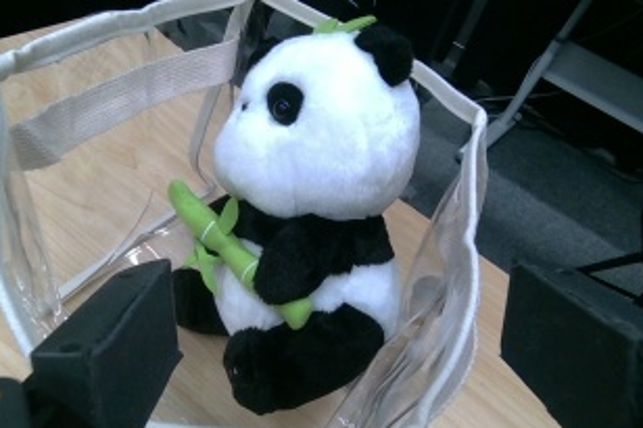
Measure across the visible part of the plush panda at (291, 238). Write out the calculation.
True size ≈ 20.4 cm
Endpoints: (271, 410), (317, 34)
Size in pixels = sqrt((317 - 271)^2 + (410 - 34)^2) = 379 px
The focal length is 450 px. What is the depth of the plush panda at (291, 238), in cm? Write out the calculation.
Distance = focal length * true size / size in pixels = 450 * 20.4 / 379 = 24.2 cm
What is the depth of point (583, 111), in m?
1.843
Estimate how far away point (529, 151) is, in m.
1.809
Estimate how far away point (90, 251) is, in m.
0.368
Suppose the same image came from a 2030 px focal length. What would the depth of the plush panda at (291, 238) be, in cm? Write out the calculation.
Distance = focal length * true size / size in pixels = 2030 * 20.4 / 379 = 109.3 cm
